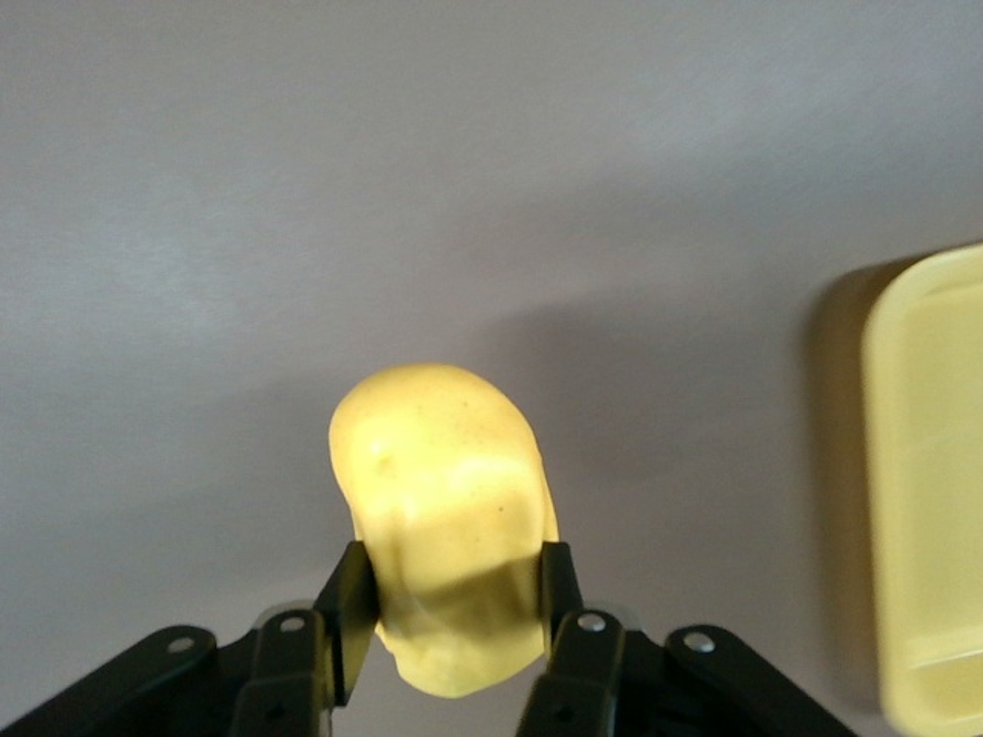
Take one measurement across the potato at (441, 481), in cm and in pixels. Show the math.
Physical size: about 8.8 cm
Opposite edges: (411, 366), (495, 684)
Size in pixels = sqrt((495 - 411)^2 + (684 - 366)^2) = 329 px
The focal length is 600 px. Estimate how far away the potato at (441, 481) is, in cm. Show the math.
Distance from the camera = focal length * physical size / size in pixels = 600 * 8.8 / 329 = 16.0 cm
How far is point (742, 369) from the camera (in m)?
0.288
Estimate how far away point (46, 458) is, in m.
0.279
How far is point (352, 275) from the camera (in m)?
0.269
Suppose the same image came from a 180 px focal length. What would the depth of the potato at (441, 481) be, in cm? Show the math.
Distance from the camera = focal length * physical size / size in pixels = 180 * 8.8 / 329 = 4.8 cm
